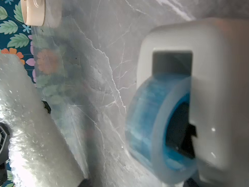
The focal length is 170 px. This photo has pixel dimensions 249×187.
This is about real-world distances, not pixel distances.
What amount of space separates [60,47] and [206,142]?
0.364m

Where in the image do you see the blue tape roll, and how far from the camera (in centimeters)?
(153, 126), 6.8 centimeters

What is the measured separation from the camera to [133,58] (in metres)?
0.173

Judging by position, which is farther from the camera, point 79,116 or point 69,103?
point 69,103

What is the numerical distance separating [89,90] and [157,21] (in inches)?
6.36

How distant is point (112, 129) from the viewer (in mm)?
225

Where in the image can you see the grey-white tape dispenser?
(238, 100)

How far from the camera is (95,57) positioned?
241 millimetres

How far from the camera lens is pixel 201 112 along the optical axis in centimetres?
6.5

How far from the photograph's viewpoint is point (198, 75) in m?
0.064

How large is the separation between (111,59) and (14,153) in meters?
0.170

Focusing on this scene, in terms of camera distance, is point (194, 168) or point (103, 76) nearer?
point (194, 168)

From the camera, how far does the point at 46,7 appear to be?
1.406ft

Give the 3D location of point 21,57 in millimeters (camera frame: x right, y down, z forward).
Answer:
(-428, -140, 730)

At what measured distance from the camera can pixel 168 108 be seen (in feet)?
0.223

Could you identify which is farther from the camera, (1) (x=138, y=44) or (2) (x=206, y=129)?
(1) (x=138, y=44)

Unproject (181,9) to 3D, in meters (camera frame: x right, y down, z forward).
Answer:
(0.042, -0.057, 0.122)

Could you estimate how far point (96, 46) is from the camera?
0.235 meters

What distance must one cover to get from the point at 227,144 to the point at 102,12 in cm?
19.7
